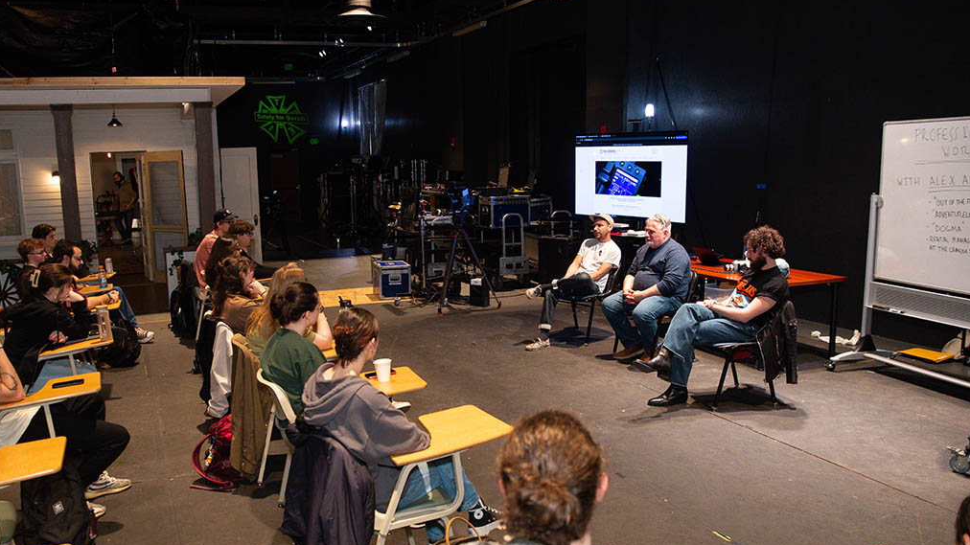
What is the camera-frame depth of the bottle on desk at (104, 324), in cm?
595.7
